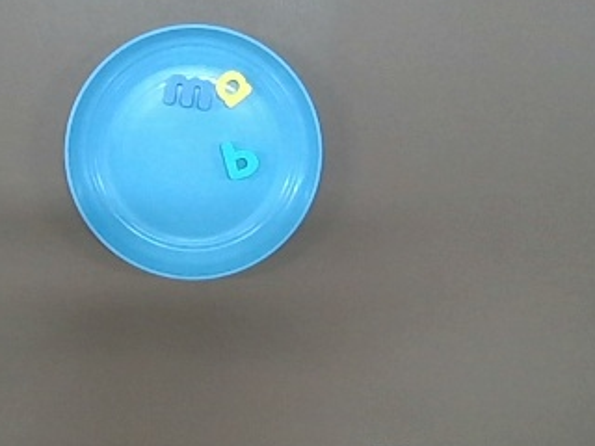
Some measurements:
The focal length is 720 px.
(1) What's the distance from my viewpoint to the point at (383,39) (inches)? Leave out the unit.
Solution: 23
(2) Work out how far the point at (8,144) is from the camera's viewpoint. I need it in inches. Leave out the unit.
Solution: 21
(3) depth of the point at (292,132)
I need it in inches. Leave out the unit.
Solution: 22
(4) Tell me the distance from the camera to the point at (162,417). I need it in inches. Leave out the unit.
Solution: 24
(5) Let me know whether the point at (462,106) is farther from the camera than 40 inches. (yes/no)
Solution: No.
